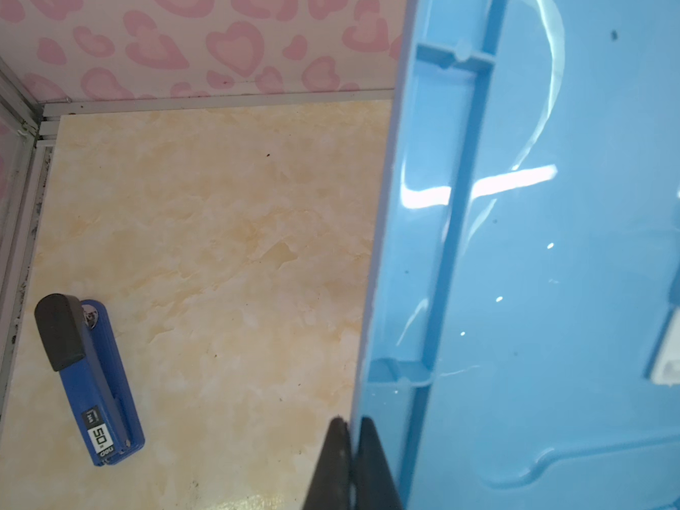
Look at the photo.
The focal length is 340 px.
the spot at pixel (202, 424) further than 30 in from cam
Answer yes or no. no
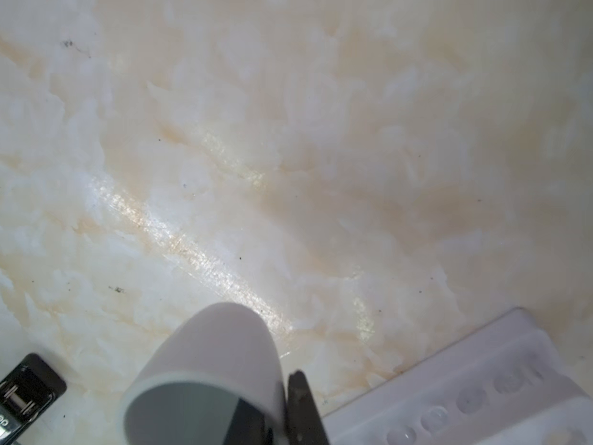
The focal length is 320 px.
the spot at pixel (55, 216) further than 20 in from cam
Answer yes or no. no
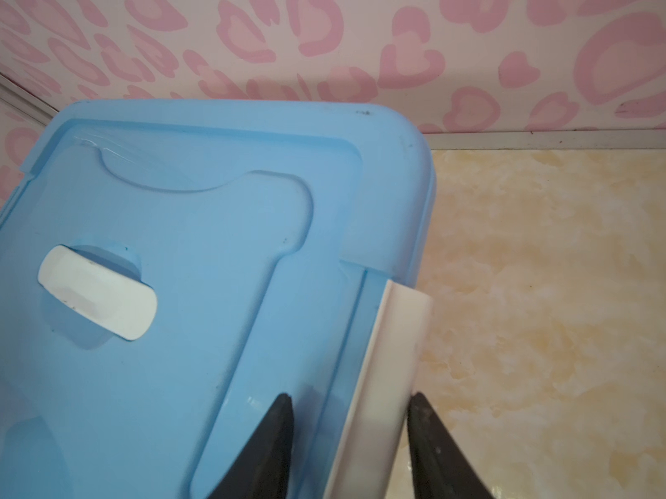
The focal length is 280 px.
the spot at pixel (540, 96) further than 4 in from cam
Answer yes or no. yes
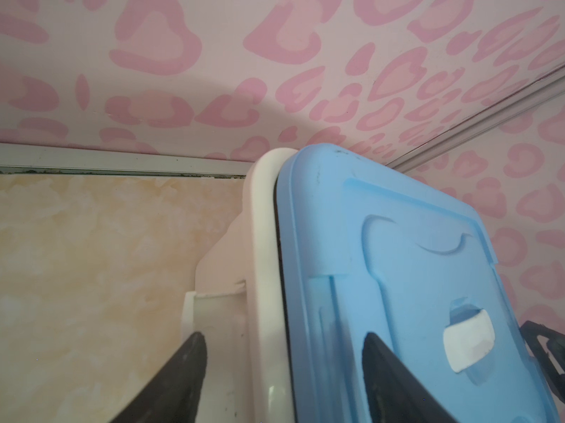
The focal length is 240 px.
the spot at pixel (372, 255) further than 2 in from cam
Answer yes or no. yes
